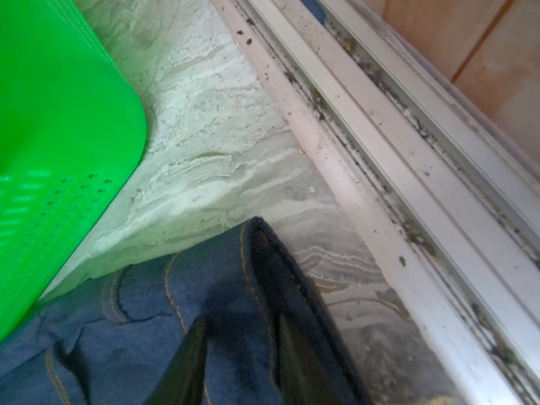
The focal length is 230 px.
In this image, the depth of the green perforated basket at pixel column 20, row 140 is roughly 0.069 m.
In camera coordinates, the aluminium rail at pixel column 405, row 176 has a depth of 0.112 m.
Of the two, the point at column 33, row 294 and the point at column 304, row 151, the one nearest the camera is the point at column 304, row 151.
The aluminium rail at pixel column 405, row 176 lies at a distance from the green perforated basket at pixel column 20, row 140 of about 0.156 m.
The point at column 164, row 361 is farther from the camera than the point at column 67, row 149 by 0.021 m.
The distance between the lens and the point at column 258, row 318 is 0.084 m.
Relative to the camera, the point at column 218, row 297 sits at a depth of 0.087 m.
